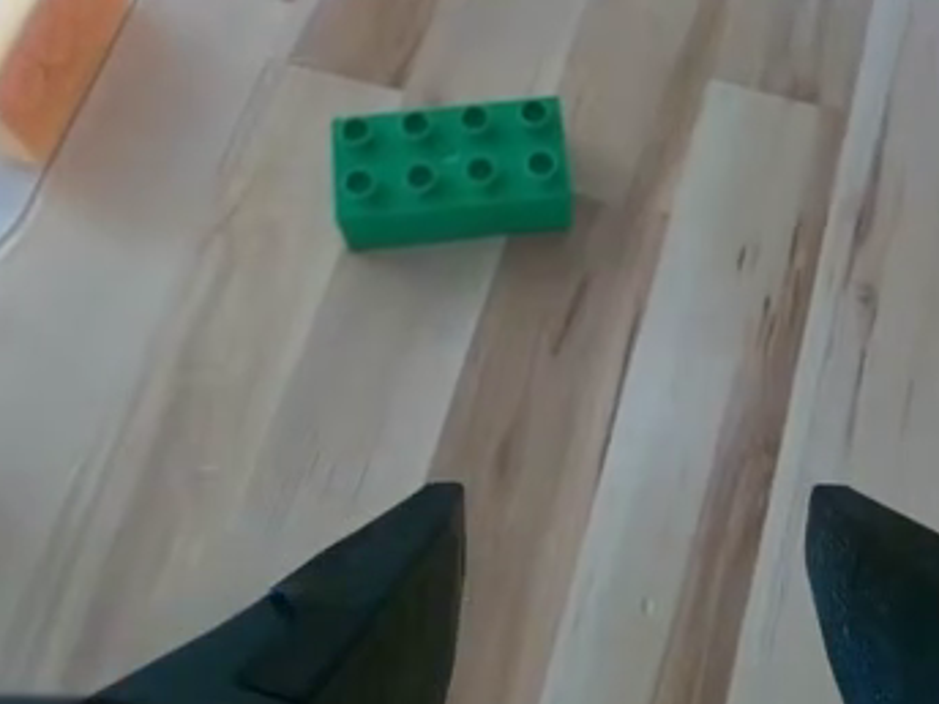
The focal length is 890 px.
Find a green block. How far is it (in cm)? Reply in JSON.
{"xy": [451, 173], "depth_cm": 24.0}
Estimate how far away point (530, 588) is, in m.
0.227
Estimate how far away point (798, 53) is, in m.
0.277
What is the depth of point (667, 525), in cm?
23.2
